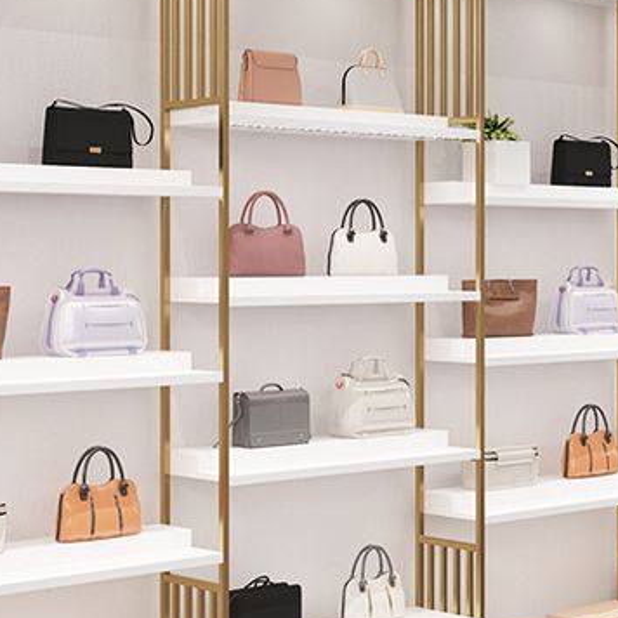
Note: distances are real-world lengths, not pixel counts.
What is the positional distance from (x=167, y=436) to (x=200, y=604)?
56 centimetres

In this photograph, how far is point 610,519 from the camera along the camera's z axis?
22.9ft

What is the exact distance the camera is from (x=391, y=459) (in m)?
5.78

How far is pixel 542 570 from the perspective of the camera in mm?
6730

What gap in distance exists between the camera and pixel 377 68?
5953 mm

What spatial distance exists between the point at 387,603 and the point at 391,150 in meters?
1.62

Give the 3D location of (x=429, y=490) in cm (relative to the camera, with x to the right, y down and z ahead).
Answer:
(44, 67, 635)

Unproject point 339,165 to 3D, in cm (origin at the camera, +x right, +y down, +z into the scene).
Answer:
(11, -51, 611)

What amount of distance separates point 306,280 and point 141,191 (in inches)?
28.4

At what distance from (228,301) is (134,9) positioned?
0.99 m

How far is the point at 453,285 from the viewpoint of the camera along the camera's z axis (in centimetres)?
646

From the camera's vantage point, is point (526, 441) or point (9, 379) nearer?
point (9, 379)

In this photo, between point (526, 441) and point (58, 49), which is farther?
point (526, 441)

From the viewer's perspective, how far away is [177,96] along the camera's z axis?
5547mm

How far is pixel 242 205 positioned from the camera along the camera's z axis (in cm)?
585

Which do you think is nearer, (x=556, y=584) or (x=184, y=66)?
(x=184, y=66)

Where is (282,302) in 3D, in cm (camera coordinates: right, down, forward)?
(-8, -2, 549)

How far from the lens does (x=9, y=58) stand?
5.27 m

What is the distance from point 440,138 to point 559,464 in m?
1.57

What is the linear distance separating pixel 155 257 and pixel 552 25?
83.9 inches

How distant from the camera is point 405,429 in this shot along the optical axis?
5970 mm
